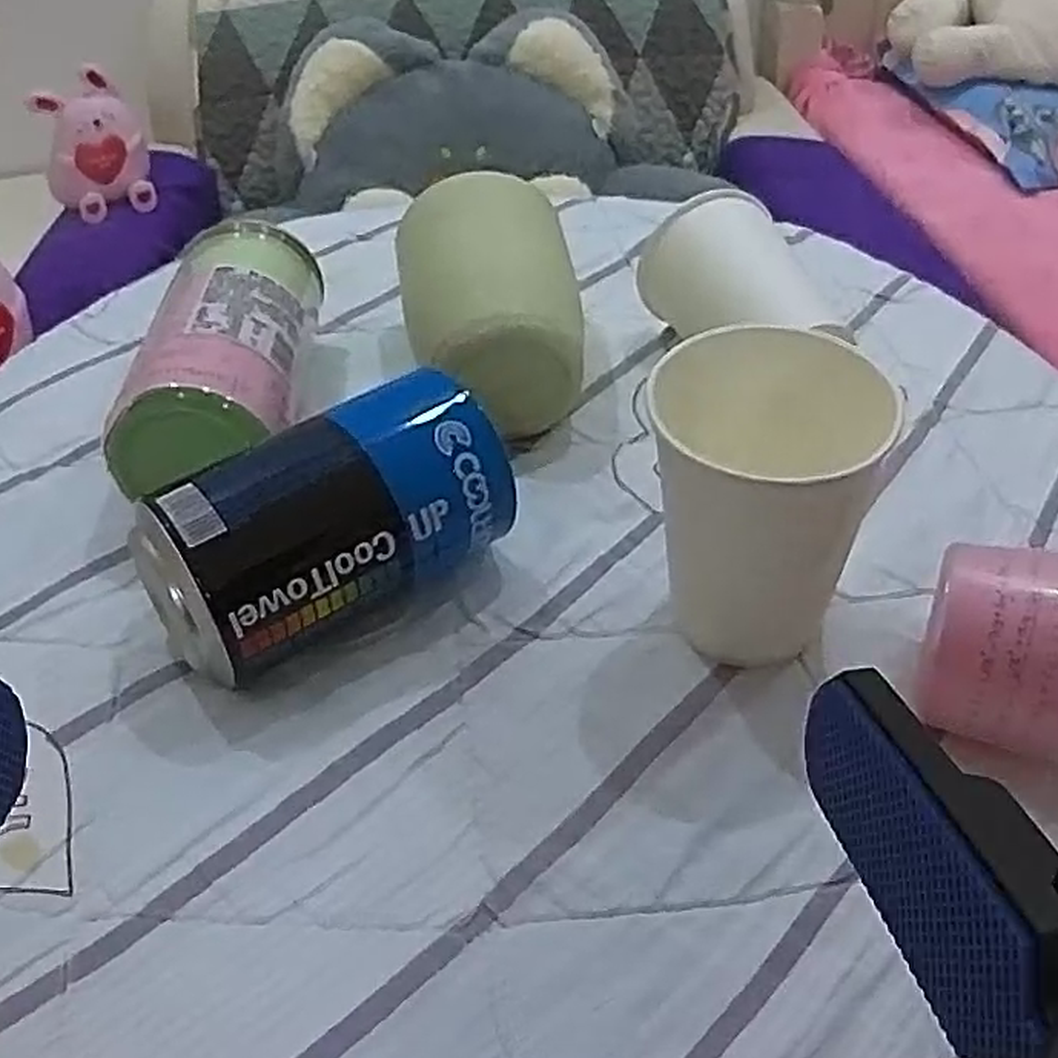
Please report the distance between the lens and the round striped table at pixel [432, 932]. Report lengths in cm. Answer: 21.2 centimeters.
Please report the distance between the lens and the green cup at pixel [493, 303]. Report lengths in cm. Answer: 35.5 centimeters.
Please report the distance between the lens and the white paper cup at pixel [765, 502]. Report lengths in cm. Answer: 22.5 centimeters.
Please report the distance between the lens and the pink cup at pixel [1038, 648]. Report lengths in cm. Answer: 20.5 centimeters.
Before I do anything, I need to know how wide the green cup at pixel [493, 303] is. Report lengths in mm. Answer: 70 millimeters.
